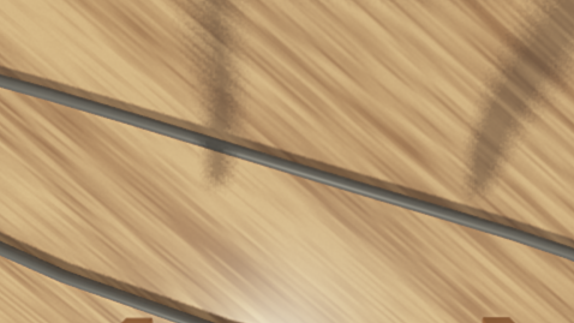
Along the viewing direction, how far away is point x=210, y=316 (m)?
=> Roughly 0.156 m
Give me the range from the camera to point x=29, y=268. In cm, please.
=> Roughly 15.5 cm
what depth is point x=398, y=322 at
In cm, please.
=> Roughly 15.0 cm
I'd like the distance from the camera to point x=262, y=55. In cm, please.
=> Roughly 14.1 cm
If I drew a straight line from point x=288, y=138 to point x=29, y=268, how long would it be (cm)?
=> Roughly 9.8 cm
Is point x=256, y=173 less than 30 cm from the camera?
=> Yes
